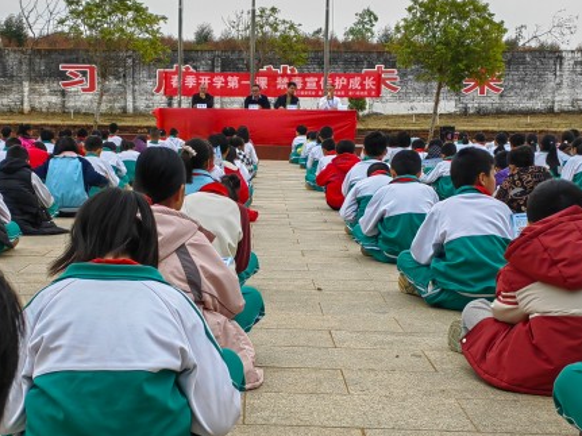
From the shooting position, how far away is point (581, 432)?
3386mm

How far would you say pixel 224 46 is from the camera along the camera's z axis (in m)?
32.8

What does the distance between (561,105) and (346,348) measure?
2541 centimetres

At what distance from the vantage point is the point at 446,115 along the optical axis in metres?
28.3

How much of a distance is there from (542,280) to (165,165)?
5.56ft

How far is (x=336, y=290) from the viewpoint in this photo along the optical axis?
267 inches

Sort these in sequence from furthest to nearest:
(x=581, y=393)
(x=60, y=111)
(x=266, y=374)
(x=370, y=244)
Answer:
(x=60, y=111) > (x=370, y=244) > (x=266, y=374) > (x=581, y=393)

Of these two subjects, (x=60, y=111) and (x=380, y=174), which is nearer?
(x=380, y=174)

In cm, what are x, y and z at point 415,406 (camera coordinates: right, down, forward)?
(53, 81, 403)

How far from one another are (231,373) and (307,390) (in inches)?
45.8

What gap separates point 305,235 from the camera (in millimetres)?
9771

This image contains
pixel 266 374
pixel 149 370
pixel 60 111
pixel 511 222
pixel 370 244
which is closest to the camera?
pixel 149 370

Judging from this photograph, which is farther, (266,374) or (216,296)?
(266,374)

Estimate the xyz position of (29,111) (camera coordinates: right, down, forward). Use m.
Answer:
(-7.90, -3.22, 28.12)

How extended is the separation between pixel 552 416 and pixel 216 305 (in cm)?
149

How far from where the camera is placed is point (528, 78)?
94.3 ft

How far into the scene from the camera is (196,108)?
65.6 feet

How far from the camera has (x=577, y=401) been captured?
305 centimetres

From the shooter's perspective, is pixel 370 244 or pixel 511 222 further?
pixel 370 244

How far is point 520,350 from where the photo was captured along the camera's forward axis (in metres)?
4.27

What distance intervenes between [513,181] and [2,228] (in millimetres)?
4150

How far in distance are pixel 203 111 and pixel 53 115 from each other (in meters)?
10.1

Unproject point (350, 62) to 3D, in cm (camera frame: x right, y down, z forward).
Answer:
(172, -457, 2852)
